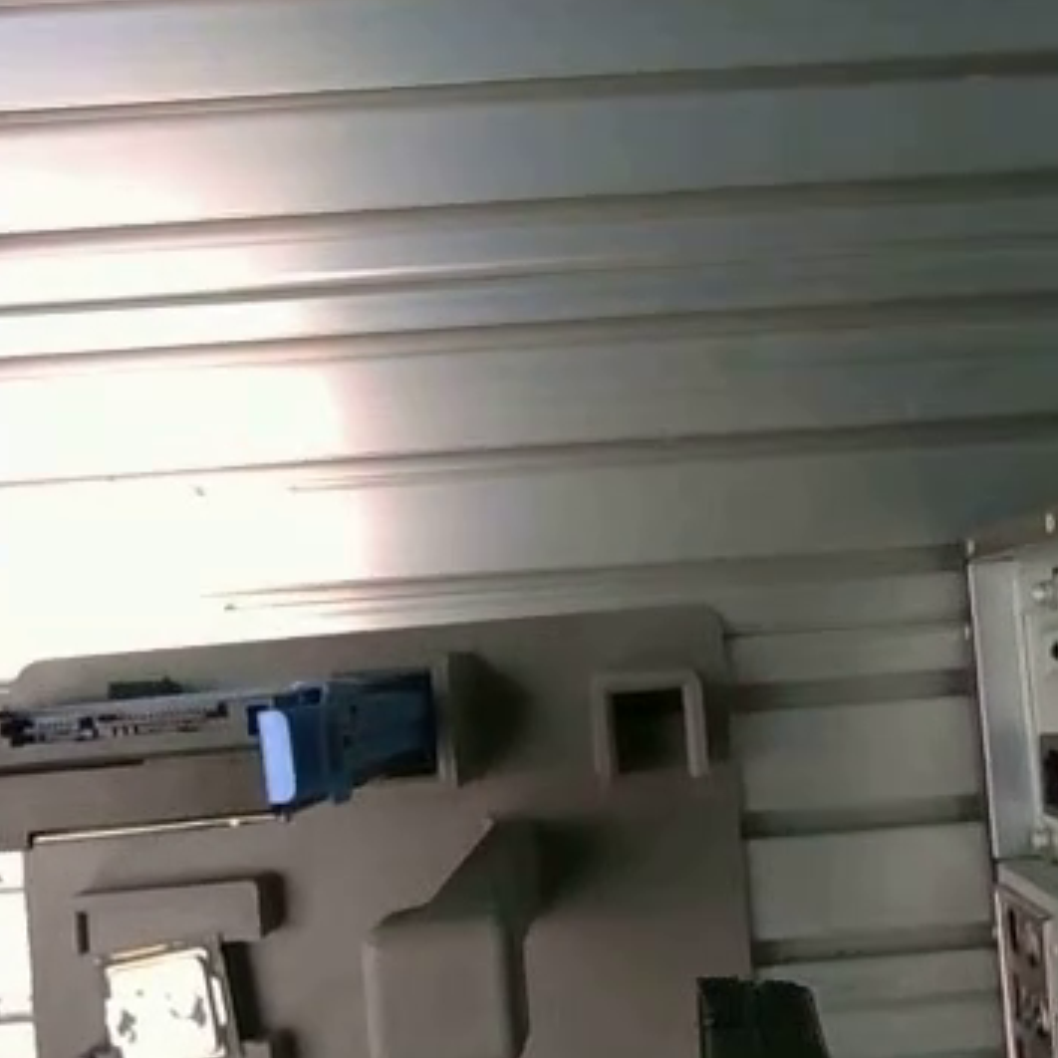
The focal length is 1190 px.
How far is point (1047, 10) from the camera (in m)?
0.386
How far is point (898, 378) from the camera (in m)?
0.378
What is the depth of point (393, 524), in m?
0.371
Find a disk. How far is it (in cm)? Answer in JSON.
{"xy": [112, 742], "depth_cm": 21.4}
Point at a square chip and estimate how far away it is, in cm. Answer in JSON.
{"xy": [162, 1008], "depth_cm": 34.3}
